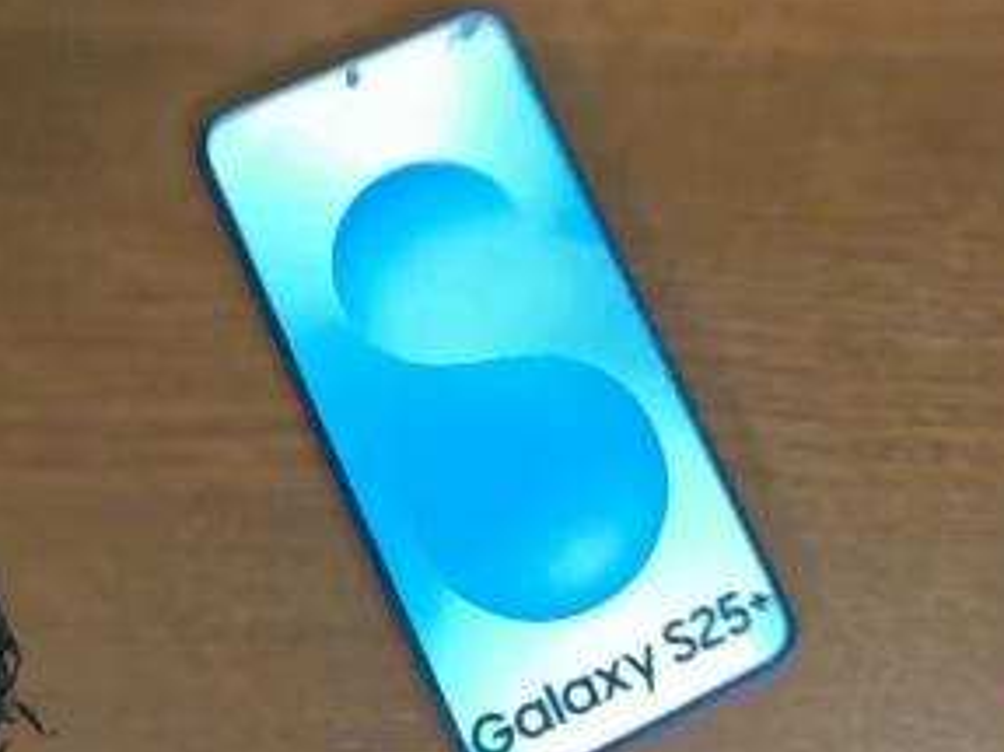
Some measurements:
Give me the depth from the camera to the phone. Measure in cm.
24.3 cm
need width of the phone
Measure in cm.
7.6 cm
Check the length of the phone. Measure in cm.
16.0 cm
